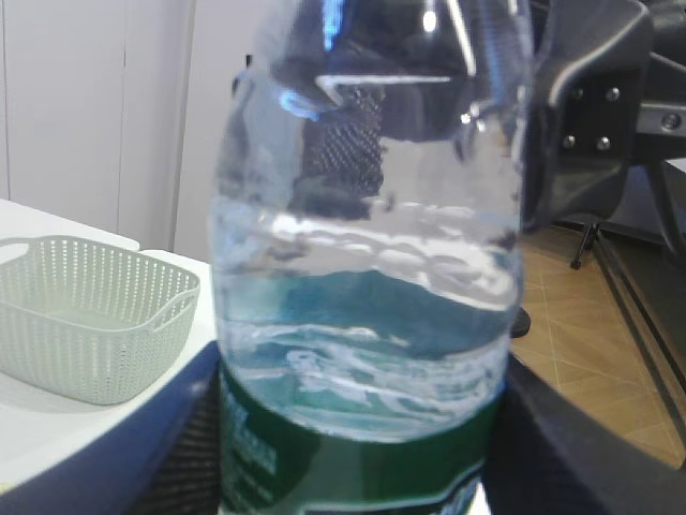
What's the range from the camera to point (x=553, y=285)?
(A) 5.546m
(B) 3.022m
(B) 3.022m

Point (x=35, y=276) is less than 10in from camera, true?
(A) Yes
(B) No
(B) No

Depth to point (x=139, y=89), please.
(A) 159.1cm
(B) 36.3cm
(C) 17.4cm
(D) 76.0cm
(A) 159.1cm

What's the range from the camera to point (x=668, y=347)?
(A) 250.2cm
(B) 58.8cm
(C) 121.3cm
(A) 250.2cm

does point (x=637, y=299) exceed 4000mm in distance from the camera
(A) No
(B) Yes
(A) No

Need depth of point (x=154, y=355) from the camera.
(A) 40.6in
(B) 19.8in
(B) 19.8in

